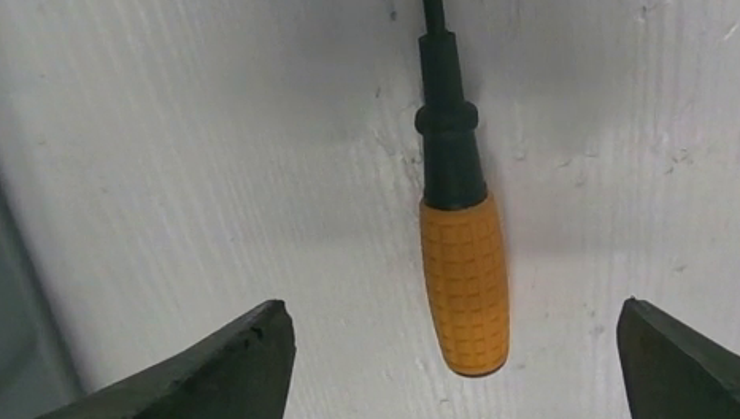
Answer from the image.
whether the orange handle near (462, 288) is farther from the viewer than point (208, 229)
Nope.
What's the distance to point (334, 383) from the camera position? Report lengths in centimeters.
Roughly 23.1 centimeters.
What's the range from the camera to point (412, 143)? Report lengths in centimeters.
Roughly 18.2 centimeters.
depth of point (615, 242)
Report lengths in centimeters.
Roughly 18.7 centimeters.
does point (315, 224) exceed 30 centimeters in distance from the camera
Nope.
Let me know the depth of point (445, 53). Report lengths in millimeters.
Roughly 161 millimeters.
